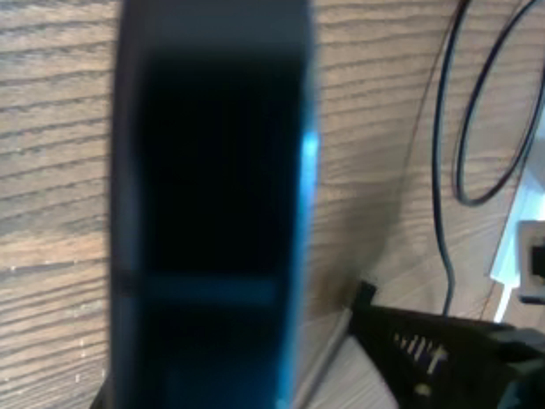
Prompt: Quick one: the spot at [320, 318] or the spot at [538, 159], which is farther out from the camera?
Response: spot at [538, 159]

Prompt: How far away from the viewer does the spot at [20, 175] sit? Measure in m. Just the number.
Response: 0.159

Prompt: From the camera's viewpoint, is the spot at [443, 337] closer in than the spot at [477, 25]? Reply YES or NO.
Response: YES.

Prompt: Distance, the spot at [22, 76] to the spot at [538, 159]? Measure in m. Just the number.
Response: 0.517

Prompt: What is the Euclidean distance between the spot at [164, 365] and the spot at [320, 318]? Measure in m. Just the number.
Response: 0.311

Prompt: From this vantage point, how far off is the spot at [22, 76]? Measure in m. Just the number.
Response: 0.149

